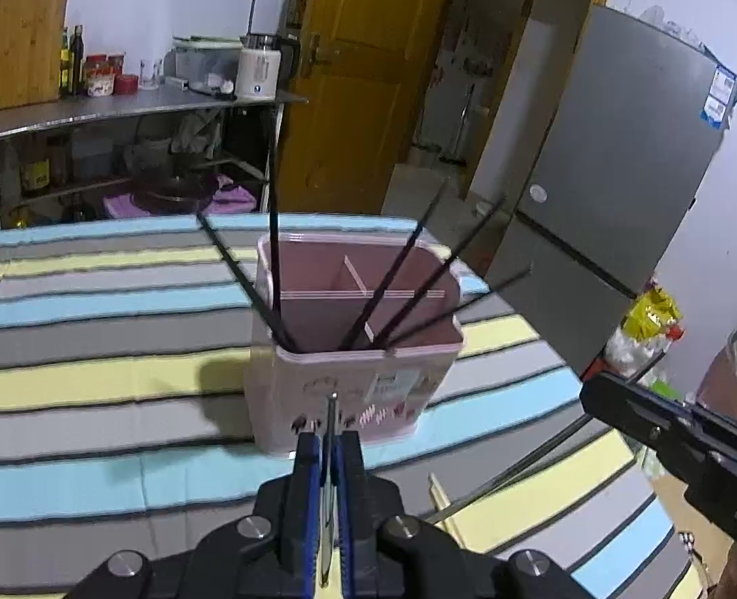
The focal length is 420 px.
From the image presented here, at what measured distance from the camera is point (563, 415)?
0.42m

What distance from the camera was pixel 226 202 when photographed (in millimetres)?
1440

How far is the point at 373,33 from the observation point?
5.111 ft

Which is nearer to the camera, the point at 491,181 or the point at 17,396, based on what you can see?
the point at 17,396

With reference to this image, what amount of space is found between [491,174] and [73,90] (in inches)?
110.19

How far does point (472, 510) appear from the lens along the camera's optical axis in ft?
1.00

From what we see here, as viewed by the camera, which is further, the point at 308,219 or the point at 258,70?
the point at 258,70

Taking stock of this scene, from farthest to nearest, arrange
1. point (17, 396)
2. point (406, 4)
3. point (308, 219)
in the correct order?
1. point (406, 4)
2. point (308, 219)
3. point (17, 396)

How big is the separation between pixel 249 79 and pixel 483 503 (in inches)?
53.74

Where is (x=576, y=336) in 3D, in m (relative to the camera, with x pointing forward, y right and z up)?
(1.245, 0.683, -0.108)

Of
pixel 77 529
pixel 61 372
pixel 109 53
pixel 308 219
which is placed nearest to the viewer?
pixel 77 529

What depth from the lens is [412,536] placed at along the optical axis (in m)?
0.07

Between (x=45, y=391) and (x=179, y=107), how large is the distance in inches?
41.84

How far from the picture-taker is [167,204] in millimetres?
1268

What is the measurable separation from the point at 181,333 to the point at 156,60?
4.743 ft

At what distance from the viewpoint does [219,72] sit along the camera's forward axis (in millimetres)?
1299

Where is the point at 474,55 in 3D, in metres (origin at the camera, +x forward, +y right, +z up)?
(3.469, 1.073, 2.364)

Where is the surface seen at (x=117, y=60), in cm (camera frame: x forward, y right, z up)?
(112.8, -86.2, 89.1)

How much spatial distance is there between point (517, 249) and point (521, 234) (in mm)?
51

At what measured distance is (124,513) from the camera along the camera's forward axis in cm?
22.2

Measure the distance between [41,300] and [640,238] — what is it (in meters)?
1.34

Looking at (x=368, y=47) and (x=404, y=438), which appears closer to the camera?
(x=404, y=438)

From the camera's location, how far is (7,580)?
14.5cm
